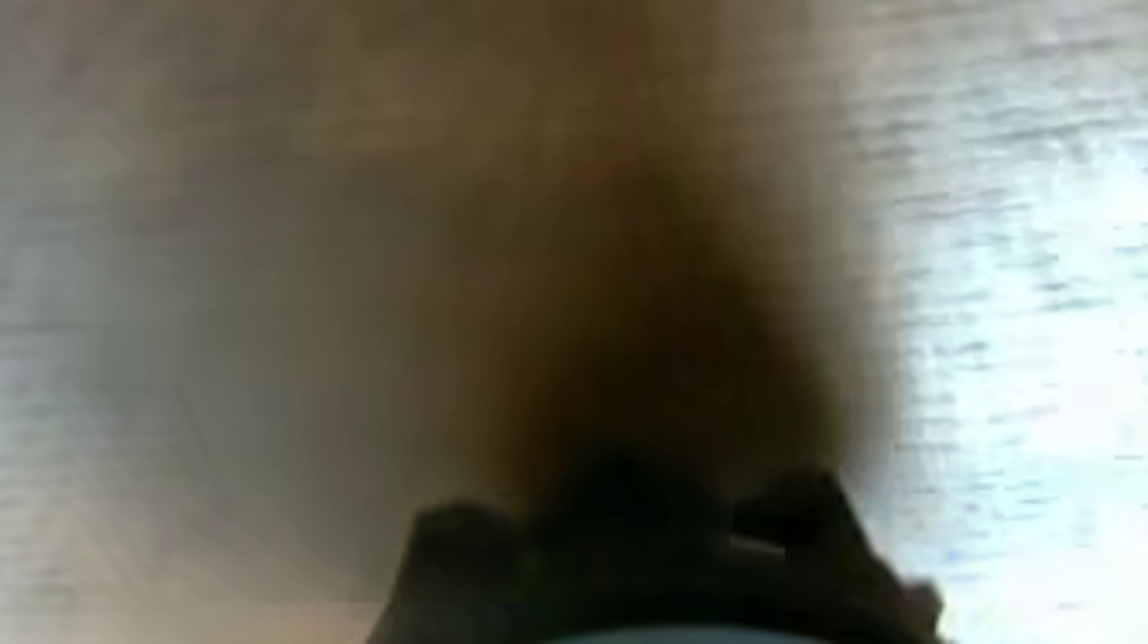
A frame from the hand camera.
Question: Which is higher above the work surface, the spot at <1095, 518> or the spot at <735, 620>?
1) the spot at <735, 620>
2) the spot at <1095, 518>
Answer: 1

